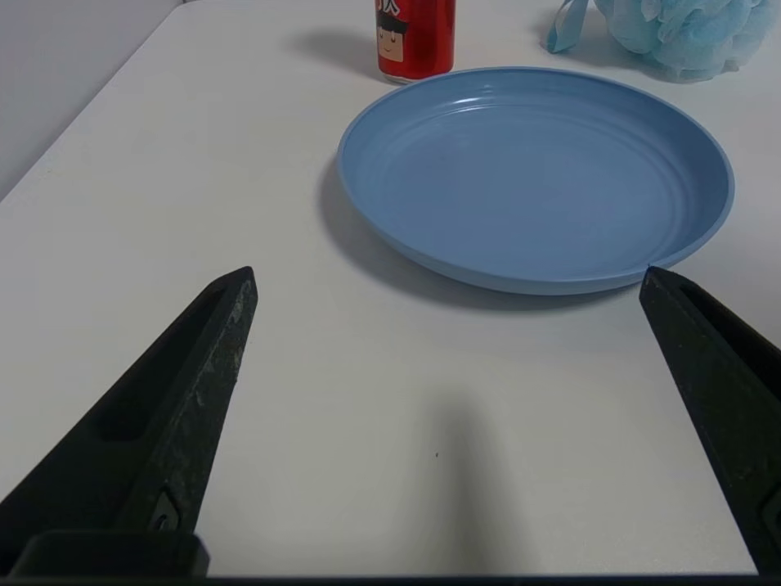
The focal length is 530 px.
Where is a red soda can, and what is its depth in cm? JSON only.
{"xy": [415, 36], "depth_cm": 36.5}
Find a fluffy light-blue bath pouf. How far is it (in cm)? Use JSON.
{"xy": [688, 32], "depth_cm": 35.8}
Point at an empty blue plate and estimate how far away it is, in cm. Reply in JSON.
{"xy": [537, 178], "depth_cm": 29.4}
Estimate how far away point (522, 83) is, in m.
0.339
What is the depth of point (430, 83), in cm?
33.2
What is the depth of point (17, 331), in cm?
23.5
